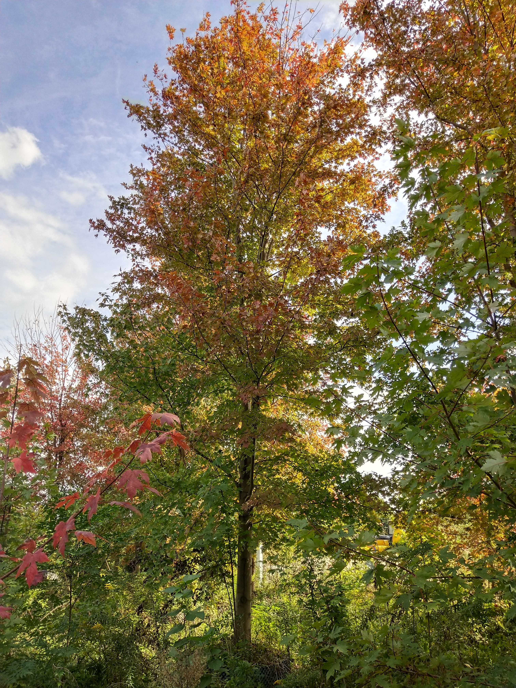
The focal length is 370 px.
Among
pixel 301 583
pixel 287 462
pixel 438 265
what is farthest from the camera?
pixel 287 462

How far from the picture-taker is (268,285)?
14.4 ft

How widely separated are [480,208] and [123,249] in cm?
579

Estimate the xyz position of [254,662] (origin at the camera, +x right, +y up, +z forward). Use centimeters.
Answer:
(-4, -386, 446)

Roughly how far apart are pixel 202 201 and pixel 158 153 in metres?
2.10

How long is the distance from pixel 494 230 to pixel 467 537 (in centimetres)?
454

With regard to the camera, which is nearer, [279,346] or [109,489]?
[109,489]

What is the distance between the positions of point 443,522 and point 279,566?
229cm

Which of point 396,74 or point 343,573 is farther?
point 343,573

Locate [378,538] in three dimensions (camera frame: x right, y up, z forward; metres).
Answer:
(0.89, -1.43, 2.70)

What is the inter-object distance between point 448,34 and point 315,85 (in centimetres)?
174

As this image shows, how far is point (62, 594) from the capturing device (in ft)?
15.2

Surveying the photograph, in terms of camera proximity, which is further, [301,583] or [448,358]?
[301,583]

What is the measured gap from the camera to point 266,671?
4391 millimetres

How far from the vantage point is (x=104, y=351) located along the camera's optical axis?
18.0 feet

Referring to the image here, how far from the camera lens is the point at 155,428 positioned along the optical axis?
11.3 ft

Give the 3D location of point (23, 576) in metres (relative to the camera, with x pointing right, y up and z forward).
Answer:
(-2.50, -2.48, 3.92)

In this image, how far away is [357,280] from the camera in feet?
5.65

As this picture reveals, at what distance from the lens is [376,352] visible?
4727 mm

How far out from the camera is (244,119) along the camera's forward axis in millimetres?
5012

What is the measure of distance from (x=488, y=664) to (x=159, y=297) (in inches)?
209

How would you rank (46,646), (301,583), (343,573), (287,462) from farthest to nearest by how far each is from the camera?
(343,573), (287,462), (301,583), (46,646)

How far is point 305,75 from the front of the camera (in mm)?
4875
